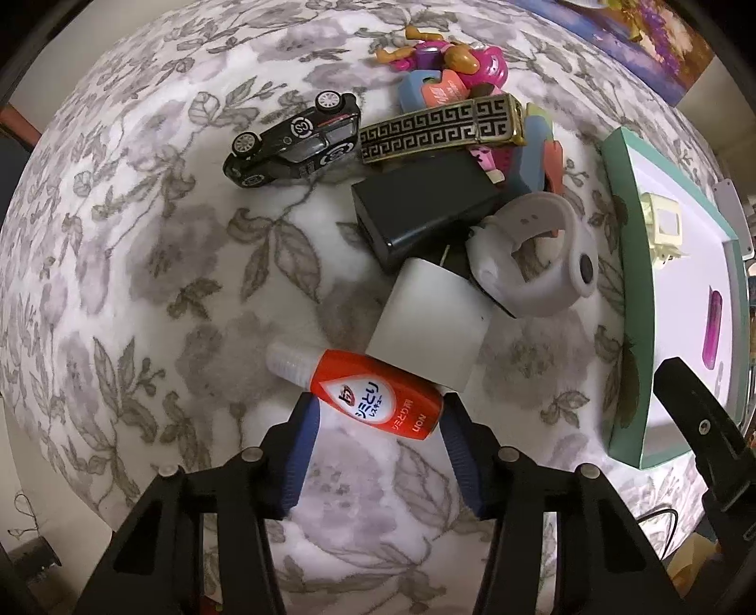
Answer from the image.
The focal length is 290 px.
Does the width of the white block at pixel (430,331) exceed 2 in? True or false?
false
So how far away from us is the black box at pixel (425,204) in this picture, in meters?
approx. 0.095 m
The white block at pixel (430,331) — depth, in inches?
approx. 4.1 in
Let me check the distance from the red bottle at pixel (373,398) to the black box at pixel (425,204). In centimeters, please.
approx. 7.3 cm
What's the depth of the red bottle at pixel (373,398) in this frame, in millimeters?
approx. 106 mm
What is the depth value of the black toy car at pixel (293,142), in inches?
approx. 4.3 in
